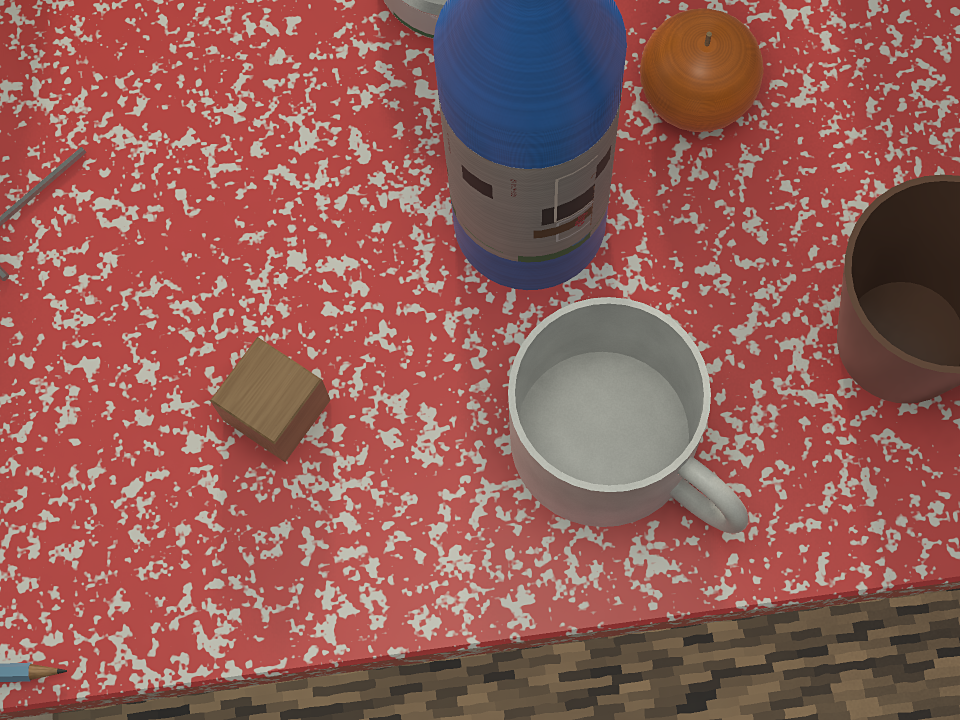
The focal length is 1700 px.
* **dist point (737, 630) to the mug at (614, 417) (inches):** 29.5
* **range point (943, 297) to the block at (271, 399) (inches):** 12.8
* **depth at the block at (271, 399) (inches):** 30.8
